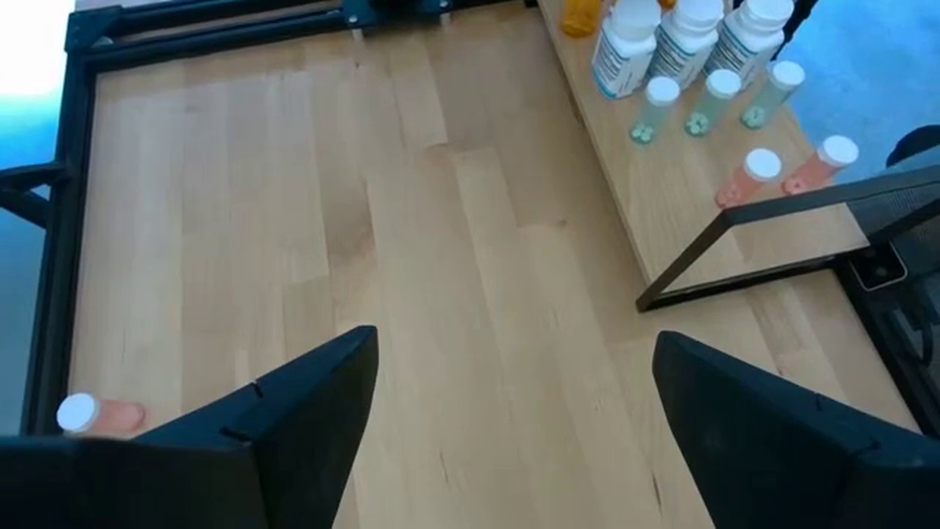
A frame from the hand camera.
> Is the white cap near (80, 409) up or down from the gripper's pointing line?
down
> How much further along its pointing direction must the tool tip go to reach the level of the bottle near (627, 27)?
35.0 centimeters
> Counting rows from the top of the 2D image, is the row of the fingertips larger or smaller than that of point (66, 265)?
larger
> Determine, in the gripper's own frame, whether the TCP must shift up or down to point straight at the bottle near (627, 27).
up
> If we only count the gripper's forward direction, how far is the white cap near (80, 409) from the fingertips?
19.8 centimeters
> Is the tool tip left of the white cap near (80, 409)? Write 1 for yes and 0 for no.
0
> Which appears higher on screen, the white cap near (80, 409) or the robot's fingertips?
the robot's fingertips
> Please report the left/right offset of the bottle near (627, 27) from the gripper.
11.9 centimeters right
